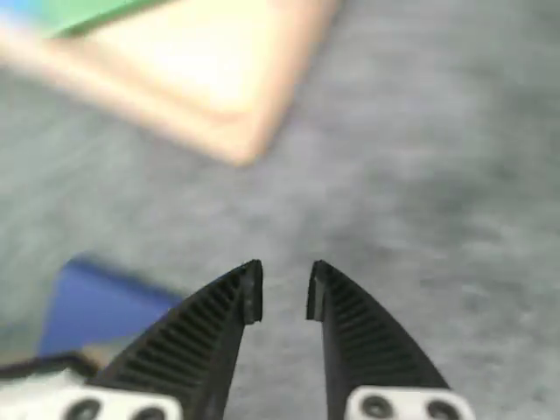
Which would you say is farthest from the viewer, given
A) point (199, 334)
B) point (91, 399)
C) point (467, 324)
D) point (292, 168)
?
point (467, 324)

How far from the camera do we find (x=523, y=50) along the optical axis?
121mm

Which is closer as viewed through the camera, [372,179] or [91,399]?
[91,399]

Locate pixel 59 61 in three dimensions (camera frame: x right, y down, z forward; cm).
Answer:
(-6.7, -4.3, 11.5)

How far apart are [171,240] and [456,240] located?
0.342ft

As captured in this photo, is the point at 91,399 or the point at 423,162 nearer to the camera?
the point at 91,399

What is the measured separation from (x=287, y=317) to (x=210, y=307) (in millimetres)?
60

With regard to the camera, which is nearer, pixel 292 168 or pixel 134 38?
pixel 134 38

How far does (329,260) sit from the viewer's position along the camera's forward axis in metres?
0.148

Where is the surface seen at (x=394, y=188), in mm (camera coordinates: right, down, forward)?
(37, -8, 137)

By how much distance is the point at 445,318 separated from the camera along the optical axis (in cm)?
15.9

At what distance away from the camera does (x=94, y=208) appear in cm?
13.8

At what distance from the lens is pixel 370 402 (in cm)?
7.4

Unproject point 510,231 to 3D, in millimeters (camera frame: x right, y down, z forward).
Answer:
(81, 8, 145)

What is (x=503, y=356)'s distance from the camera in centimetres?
16.8

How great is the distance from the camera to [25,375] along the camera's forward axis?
163mm

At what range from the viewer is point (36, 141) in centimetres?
12.9

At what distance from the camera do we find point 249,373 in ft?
0.555

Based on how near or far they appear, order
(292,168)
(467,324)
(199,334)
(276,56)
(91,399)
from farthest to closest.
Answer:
(467,324) > (292,168) > (276,56) > (199,334) > (91,399)

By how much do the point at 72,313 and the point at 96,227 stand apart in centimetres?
3.7

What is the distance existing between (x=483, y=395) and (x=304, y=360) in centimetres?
8.3

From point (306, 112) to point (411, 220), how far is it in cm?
5.4
